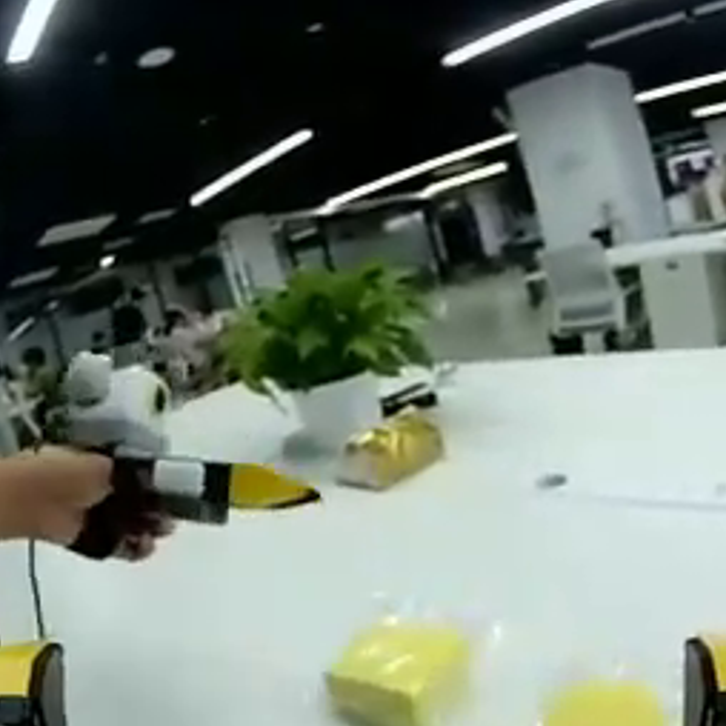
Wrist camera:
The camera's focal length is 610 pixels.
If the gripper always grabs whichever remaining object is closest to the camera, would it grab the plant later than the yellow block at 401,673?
yes

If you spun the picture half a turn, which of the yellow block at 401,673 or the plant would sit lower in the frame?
the plant

